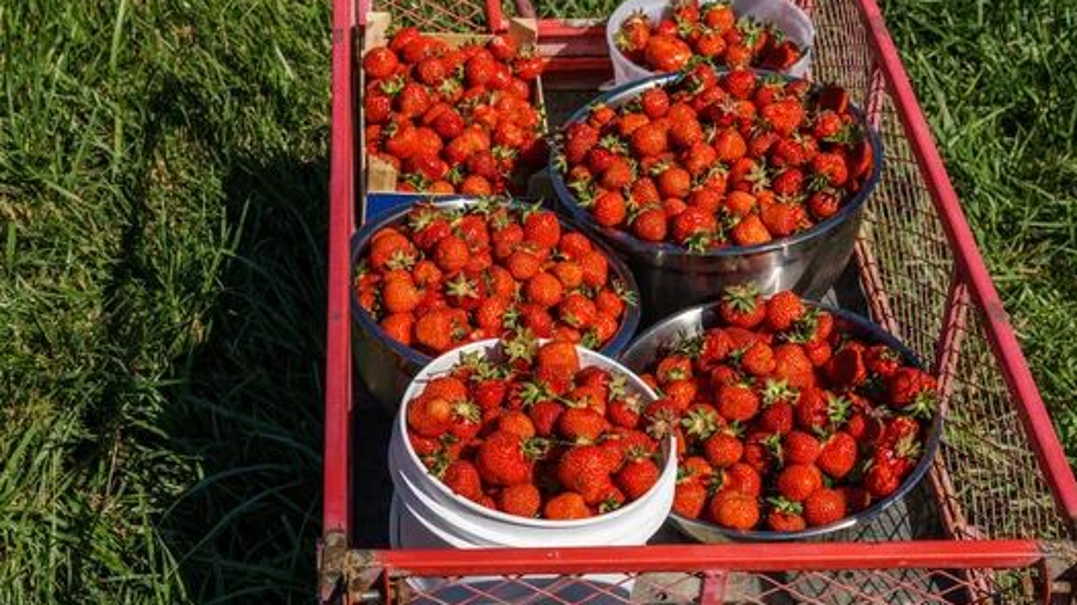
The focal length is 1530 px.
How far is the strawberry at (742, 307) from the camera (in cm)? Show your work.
Edges: (718, 307), (766, 307)
Actual span ≈ 9.8 cm
Apparent span = 766 − 718 = 48 px
Depth = focal length × actual span ÷ apparent span = 1530 × 9.8 ÷ 48 = 312.4 cm
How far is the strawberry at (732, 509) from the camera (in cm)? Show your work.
Edges: (709, 511), (760, 511)
Actual span ≈ 9.2 cm
Apparent span = 760 − 709 = 51 px
Depth = focal length × actual span ÷ apparent span = 1530 × 9.2 ÷ 51 = 276.0 cm
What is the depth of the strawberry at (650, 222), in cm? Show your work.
Edges: (631, 224), (668, 224)
Actual span ≈ 7.8 cm
Apparent span = 668 − 631 = 37 px
Depth = focal length × actual span ÷ apparent span = 1530 × 7.8 ÷ 37 = 322.5 cm
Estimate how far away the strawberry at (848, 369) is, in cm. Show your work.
Edges: (847, 344), (847, 389)
Actual span ≈ 8.9 cm
Apparent span = 389 − 344 = 45 px
Depth = focal length × actual span ÷ apparent span = 1530 × 8.9 ÷ 45 = 302.6 cm
